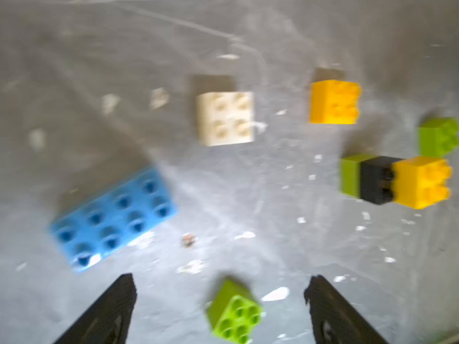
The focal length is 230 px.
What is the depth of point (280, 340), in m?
0.219
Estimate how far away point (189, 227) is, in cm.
17.0
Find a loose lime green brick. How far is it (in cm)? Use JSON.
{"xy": [233, 310], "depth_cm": 17.1}
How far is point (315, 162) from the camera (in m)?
0.205
